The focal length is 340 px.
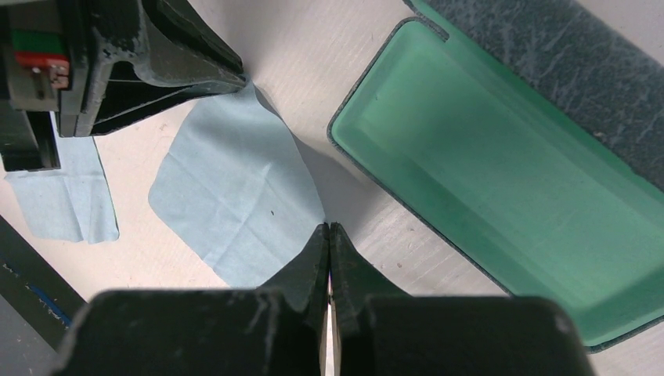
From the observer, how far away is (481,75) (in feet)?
0.479

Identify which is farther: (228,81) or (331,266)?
(228,81)

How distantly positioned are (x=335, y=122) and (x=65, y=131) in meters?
0.109

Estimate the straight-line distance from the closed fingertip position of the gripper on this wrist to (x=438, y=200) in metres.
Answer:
0.060

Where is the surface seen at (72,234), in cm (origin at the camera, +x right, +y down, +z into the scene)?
(-23.5, 3.9, 30.2)

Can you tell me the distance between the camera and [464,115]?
0.154 m

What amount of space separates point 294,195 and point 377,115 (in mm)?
69

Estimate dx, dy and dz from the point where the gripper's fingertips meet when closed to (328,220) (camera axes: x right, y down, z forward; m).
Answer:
(-0.001, 0.000, 0.051)

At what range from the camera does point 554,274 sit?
0.530 ft

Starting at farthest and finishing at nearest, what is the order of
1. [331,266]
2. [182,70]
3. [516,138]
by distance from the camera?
[516,138] → [182,70] → [331,266]

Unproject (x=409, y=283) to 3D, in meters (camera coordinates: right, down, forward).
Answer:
(0.044, 0.053, 0.194)

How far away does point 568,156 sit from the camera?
0.143m

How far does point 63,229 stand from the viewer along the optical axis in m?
0.306

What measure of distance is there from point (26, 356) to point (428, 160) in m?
0.555

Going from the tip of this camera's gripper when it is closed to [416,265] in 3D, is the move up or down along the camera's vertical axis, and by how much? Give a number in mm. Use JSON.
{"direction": "down", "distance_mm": 24}

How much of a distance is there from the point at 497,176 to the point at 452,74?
52mm

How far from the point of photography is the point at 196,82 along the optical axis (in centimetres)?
13.6

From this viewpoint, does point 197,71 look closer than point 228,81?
Yes

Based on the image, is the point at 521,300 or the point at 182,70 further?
the point at 182,70

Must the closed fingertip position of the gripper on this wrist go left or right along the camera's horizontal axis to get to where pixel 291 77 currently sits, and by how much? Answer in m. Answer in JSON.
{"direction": "left", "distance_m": 0.021}

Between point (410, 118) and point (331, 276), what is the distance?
9.9 centimetres

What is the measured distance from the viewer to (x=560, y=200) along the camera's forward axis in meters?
0.151

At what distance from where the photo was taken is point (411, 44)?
152 mm

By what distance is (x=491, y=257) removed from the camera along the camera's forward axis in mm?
170

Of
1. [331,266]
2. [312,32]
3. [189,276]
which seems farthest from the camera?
[189,276]

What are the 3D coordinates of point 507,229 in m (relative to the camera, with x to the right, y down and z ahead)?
(0.085, 0.019, 0.163)

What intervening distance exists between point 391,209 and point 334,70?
7.9 cm
